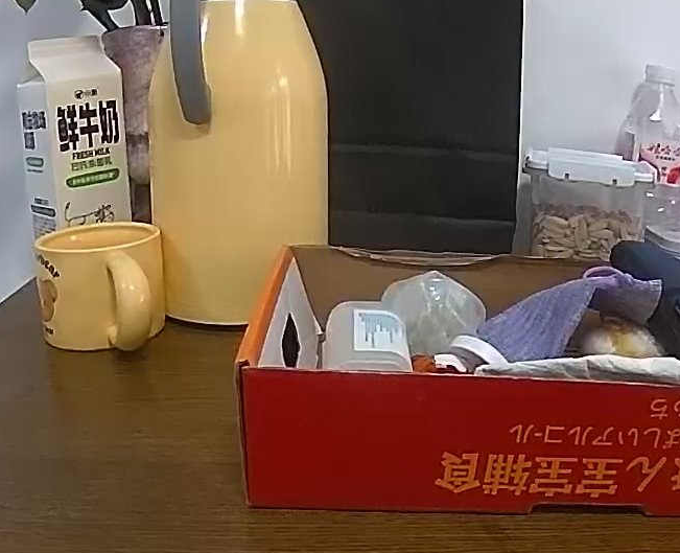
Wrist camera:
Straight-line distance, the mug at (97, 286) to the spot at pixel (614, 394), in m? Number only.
0.358

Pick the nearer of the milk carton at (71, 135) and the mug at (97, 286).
mug

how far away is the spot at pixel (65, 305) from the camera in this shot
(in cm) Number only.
53.9

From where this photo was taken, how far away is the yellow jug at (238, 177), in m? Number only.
0.566

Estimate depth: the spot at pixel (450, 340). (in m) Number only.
0.457

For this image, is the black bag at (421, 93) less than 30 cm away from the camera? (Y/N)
N

